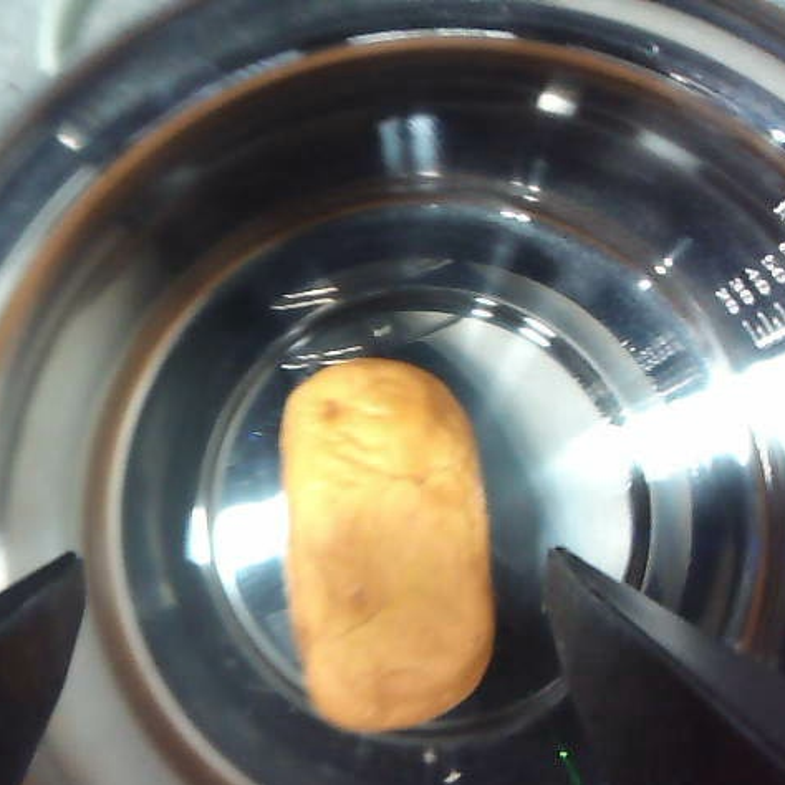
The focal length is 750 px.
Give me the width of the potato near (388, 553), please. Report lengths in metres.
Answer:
0.047 m.
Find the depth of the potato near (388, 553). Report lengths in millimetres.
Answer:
168 mm.
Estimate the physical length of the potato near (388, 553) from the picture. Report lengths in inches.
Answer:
3.4 in.
